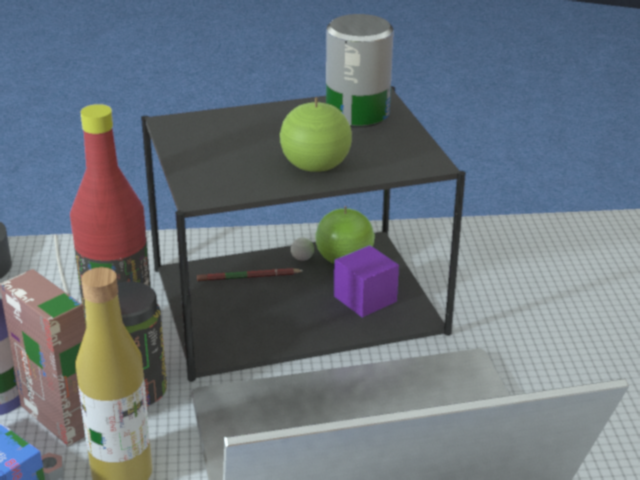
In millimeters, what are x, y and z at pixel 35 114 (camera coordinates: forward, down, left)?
(3527, -394, 894)

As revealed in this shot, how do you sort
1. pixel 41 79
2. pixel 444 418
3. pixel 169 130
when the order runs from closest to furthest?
pixel 444 418, pixel 169 130, pixel 41 79

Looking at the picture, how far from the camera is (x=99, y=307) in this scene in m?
0.983

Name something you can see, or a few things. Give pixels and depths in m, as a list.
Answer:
- nut (55, 465): 1.093 m
- laptop (403, 439): 0.906 m

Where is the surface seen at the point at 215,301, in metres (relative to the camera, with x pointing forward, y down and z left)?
(1.337, 0.073, 0.124)

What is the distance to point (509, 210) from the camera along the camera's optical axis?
10.013ft

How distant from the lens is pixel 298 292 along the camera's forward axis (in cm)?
135.4

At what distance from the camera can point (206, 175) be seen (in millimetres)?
1176

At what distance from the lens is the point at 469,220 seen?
1.512 m

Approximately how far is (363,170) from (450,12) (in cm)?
323.9

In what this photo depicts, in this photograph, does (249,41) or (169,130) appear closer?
(169,130)

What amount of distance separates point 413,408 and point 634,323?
0.319m

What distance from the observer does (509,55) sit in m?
3.948

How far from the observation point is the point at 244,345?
1266 millimetres

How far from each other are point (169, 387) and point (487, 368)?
1.137 ft

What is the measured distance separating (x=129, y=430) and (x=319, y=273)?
40.9 cm

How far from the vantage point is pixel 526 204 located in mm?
3080

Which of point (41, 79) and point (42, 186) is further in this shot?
point (41, 79)
